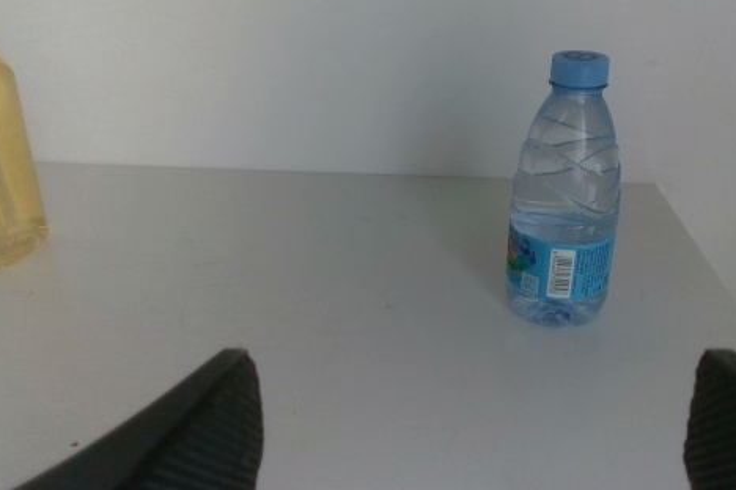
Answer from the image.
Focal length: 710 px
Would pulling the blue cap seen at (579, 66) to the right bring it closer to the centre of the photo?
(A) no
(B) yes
(A) no
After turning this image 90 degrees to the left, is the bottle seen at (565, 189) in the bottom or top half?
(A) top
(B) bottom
(A) top
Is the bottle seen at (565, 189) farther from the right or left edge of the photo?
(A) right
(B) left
(B) left
